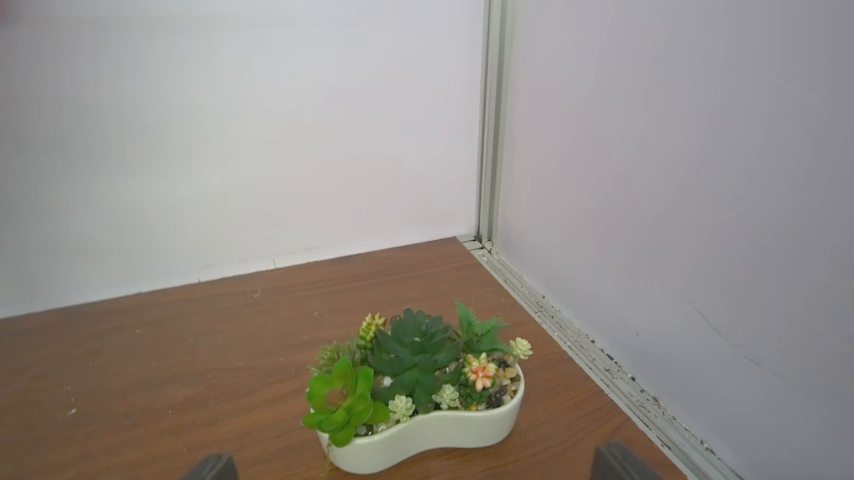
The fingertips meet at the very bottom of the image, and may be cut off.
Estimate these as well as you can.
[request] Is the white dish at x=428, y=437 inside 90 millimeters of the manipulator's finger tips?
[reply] No.
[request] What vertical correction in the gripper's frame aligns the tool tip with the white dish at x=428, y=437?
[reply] Down 133 millimeters.
